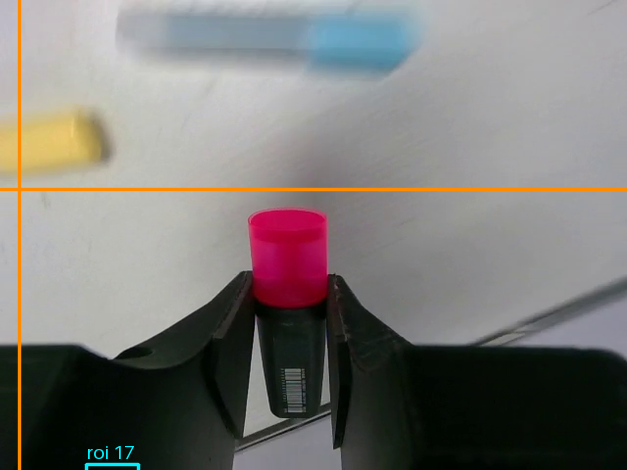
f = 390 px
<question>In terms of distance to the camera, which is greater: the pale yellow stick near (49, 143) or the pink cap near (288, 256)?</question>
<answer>the pale yellow stick</answer>
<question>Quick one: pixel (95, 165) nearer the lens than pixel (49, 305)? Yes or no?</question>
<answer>yes</answer>
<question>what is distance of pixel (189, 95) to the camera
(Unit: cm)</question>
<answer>around 17.9 cm</answer>
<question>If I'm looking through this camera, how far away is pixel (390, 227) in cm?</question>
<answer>around 21.3 cm</answer>
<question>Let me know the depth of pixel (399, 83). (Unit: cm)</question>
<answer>around 18.2 cm</answer>
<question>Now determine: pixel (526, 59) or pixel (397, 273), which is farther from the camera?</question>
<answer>pixel (397, 273)</answer>
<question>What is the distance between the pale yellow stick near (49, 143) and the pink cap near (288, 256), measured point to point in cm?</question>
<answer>around 12.6 cm</answer>
